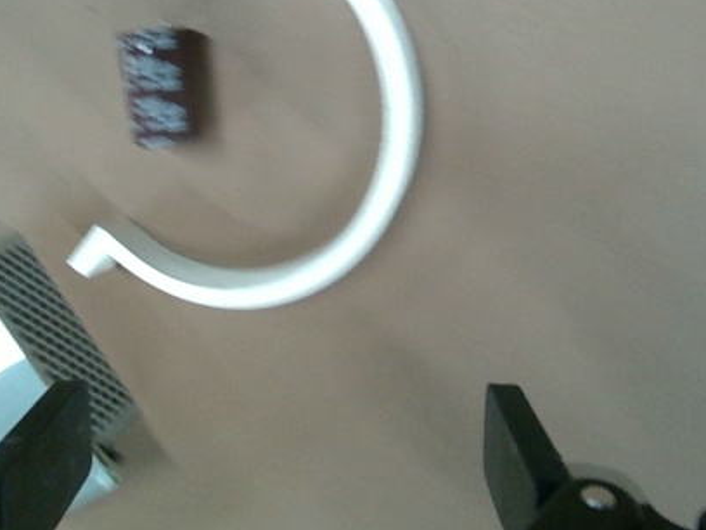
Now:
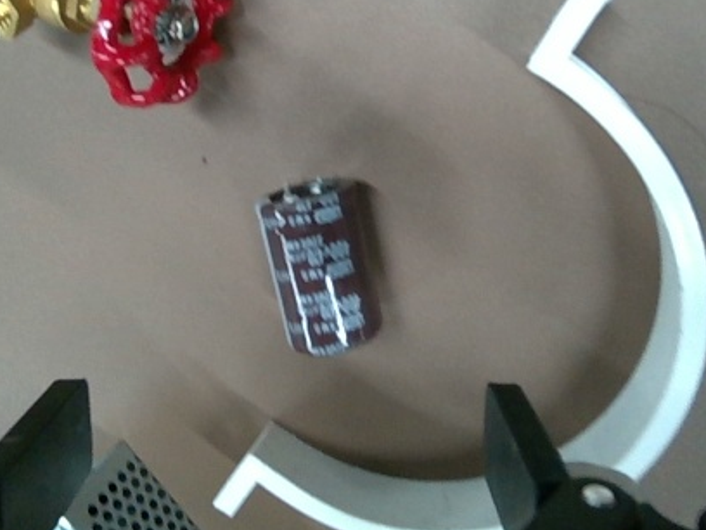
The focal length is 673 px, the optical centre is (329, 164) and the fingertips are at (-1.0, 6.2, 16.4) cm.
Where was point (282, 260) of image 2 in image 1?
[125, 73]
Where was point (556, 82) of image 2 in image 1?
out of view
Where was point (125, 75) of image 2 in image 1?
out of view
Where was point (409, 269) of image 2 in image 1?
[227, 102]
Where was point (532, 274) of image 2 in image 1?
[309, 109]
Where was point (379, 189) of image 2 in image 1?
[214, 40]
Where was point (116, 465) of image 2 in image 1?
[8, 244]
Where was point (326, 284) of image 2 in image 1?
[159, 94]
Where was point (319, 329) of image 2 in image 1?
[151, 127]
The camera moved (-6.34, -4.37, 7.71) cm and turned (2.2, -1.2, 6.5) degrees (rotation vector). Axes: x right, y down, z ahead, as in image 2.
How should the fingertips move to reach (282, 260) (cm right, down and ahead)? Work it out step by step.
Same point in image 1: (125, 73)
Lens distortion: small
Corrected for the turn = (125, 73) rotated by (-2.2, 1.2, -6.5) degrees = (134, 122)
Disparity in x = 134 − 282 = -148 px
Pixels from centre = 134 − 329 = -195 px
Depth = (focal length × move right − pixels from centre × move ahead) / disparity = (673 × (-6.34) − (-195) × 7.71) / (-148) = (-4266.82 − (-1503.45)) / (-148) = -2763.37 / (-148) = 18.7 cm
Right of the camera = (x − centre x) × depth / focal length = (282 − 329) × 18.7 / 673 = -1.3 cm
Down from the camera = (y − centre y) × depth / focal length = (260 − 164) × 18.7 / 673 = 2.7 cm
Offset = (right, down, depth) − fingertips = (-1.3, 2.7, 18.7) − (-1.0, 6.2, 16.4) = (-0.3, -3.5, 2.3) cm
Between the fingers? no
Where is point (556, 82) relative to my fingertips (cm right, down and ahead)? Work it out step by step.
Same point in image 1: out of view, so can't triangulate
Depth ≈ 16.7 cm
Right of the camera = (x − centre x) × depth / focal length = (556 − 329) × 16.7 / 673 = 5.6 cm
Down from the camera = (y − centre y) × depth / focal length = (82 − 164) × 16.7 / 673 = -2.0 cm
Offset = (right, down, depth) − fingertips = (5.6, -2.0, 16.7) − (-1.0, 6.2, 16.4) = (6.6, -8.2, 0.3) cm
Between the fingers? no
